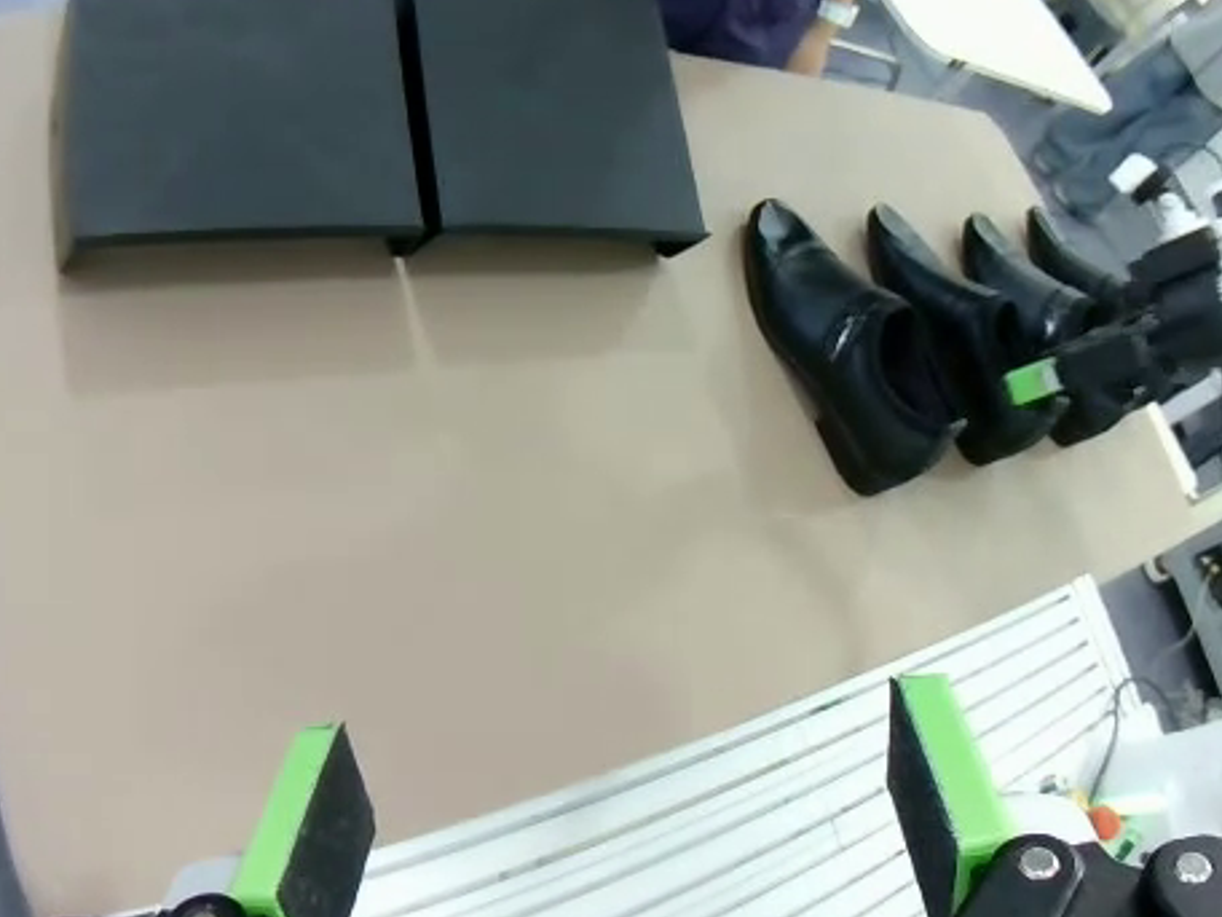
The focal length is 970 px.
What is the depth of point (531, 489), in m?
0.616
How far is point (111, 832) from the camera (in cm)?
41.0
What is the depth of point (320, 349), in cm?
58.3
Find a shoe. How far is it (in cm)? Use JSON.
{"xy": [848, 336], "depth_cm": 72.2}
